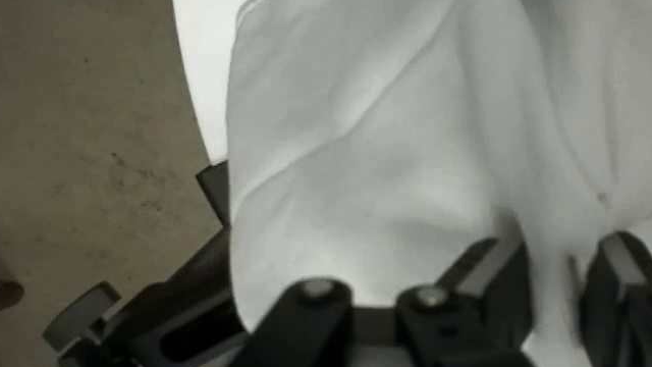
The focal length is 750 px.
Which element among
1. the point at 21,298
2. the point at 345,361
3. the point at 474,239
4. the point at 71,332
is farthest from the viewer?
the point at 21,298

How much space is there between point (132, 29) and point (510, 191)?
4.200 feet

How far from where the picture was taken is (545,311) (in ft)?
0.399

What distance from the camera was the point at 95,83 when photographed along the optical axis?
140.2 cm

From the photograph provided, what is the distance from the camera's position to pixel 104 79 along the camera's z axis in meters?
1.395

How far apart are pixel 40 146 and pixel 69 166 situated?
6.6cm

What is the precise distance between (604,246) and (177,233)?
1350 mm

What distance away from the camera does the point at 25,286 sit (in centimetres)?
157.6

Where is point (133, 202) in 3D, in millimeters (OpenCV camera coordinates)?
(-356, 35, 1455)

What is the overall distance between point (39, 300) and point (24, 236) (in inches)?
5.45

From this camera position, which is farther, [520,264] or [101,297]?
[101,297]

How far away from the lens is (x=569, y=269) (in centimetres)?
14.8

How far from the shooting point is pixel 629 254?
0.465ft

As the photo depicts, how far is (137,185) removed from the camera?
1.442 meters

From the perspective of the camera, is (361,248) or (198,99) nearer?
(361,248)

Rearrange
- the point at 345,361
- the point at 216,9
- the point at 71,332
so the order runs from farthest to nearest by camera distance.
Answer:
the point at 216,9, the point at 71,332, the point at 345,361

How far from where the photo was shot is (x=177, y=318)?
0.822 ft

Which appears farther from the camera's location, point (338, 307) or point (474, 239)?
point (474, 239)

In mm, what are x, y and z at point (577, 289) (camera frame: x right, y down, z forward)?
(53, 22, 154)

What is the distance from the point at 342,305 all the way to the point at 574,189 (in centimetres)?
6.0

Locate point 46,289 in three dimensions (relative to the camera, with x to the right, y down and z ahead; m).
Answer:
(-0.551, 0.210, 1.565)

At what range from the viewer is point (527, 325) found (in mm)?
118
